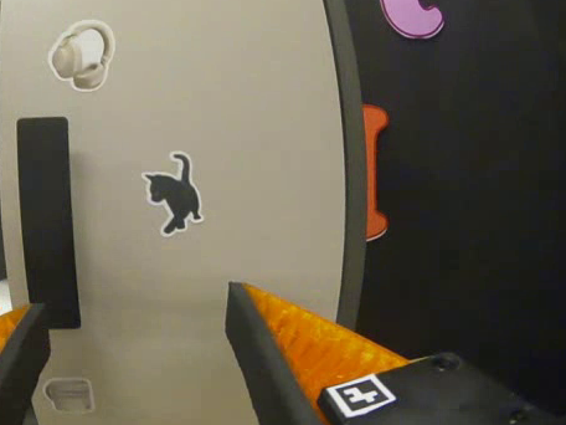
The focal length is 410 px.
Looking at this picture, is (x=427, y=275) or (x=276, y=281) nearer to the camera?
(x=276, y=281)

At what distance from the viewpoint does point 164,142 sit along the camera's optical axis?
275 millimetres

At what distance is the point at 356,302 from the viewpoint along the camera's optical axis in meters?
0.34

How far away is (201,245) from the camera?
0.29 meters

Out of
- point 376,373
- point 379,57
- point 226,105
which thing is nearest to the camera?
point 376,373

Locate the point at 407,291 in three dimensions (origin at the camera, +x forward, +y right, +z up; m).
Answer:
(0.889, 0.303, -0.213)

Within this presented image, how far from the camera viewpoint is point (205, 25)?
27.1 centimetres

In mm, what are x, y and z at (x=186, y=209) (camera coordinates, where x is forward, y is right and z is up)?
(287, -71, 2)

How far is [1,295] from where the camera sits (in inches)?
19.81

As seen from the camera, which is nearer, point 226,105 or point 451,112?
point 226,105

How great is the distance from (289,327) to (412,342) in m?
0.91

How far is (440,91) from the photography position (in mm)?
800

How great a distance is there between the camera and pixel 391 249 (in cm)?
86.5

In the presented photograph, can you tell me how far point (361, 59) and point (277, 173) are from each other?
591 millimetres

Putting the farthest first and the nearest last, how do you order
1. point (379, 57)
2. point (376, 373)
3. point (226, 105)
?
1. point (379, 57)
2. point (226, 105)
3. point (376, 373)

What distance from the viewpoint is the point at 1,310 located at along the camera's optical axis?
45.1cm

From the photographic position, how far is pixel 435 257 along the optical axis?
87.3 cm

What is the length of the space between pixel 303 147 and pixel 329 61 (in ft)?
0.27

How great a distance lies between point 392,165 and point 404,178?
4.1 centimetres

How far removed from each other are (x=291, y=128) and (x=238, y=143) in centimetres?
4.4

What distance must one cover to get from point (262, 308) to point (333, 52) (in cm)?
24.4

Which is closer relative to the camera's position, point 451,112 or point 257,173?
point 257,173

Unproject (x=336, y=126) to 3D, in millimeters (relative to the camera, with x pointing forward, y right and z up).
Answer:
(312, 46, 74)
